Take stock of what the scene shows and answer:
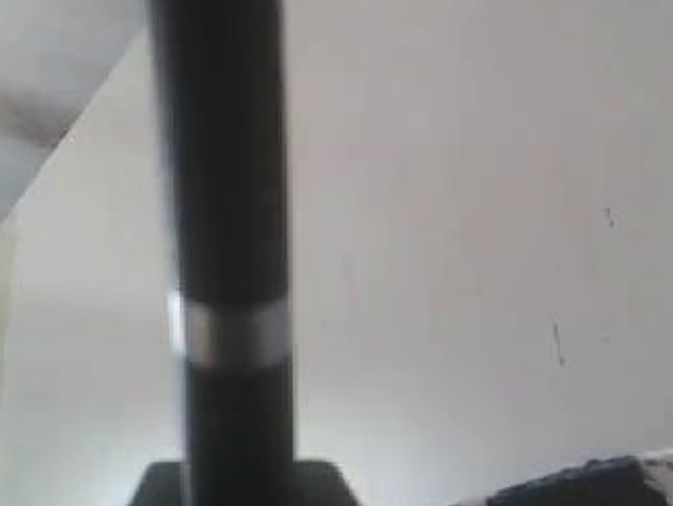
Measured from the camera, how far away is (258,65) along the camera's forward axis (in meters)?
0.079

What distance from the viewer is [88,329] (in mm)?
775

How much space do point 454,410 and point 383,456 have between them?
4.6 cm

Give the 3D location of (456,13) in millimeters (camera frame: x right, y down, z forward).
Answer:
(42, -84, 371)

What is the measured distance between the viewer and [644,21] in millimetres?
287

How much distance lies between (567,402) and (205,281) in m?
0.222

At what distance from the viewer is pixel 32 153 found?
134.2 centimetres

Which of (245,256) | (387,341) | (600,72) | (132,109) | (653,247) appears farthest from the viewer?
(132,109)

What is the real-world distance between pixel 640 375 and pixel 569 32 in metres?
0.106

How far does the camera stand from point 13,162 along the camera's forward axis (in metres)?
1.379

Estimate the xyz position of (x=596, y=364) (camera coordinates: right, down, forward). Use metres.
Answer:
(0.068, 0.030, 0.283)

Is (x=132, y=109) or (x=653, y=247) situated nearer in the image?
(x=653, y=247)

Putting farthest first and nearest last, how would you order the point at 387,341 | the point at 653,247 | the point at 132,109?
the point at 132,109
the point at 387,341
the point at 653,247

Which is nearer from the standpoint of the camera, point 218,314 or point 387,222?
point 218,314

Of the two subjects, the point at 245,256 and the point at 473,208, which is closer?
the point at 245,256

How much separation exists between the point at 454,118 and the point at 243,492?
28.3 cm

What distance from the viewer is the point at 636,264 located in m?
0.276

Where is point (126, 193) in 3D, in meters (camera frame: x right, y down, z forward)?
(-0.150, -0.043, 0.727)

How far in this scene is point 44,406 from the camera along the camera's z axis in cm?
88.4

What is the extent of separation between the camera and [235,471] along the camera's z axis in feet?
0.298

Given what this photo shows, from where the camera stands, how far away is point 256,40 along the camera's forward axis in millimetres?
79

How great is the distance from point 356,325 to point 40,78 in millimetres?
813

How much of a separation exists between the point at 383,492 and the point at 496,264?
0.095m
